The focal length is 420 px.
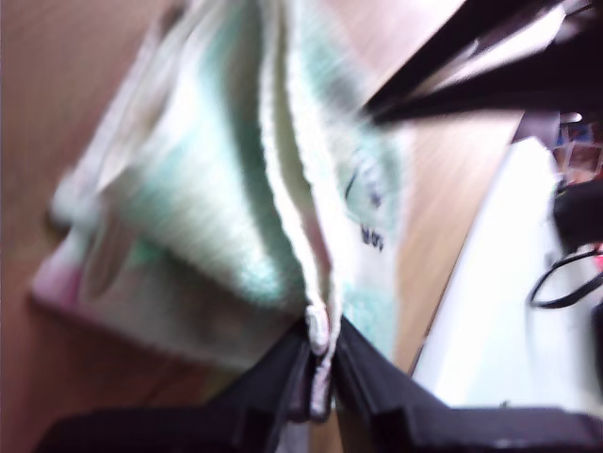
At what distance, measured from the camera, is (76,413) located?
119 millimetres

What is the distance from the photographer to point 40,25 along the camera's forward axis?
0.405ft

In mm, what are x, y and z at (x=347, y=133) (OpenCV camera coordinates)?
(15, -37, 160)

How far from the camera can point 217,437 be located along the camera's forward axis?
2.11 inches

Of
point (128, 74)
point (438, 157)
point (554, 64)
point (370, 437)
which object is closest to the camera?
point (370, 437)

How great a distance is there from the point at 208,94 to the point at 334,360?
0.08 metres

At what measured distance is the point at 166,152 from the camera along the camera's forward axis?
0.359 ft

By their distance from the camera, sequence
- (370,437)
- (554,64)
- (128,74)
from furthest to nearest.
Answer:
(128,74)
(554,64)
(370,437)

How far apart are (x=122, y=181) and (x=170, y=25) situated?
66 millimetres

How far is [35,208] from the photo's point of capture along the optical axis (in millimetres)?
116

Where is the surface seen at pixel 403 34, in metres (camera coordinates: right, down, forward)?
(0.057, -0.118, 0.257)

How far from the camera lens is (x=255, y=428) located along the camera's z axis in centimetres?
6.3

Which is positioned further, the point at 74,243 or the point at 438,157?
the point at 438,157

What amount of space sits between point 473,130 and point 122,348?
275mm

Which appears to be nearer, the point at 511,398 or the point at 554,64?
the point at 554,64

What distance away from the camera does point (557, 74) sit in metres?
0.11

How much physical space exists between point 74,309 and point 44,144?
47 millimetres

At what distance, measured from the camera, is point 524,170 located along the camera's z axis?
1.194 ft

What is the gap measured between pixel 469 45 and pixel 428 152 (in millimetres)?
148

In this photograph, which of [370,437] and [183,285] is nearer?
[370,437]

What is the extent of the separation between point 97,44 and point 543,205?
36.7 cm

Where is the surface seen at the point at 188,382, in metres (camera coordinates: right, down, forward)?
(-0.039, 0.049, 0.140)

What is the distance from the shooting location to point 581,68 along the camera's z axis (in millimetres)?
111
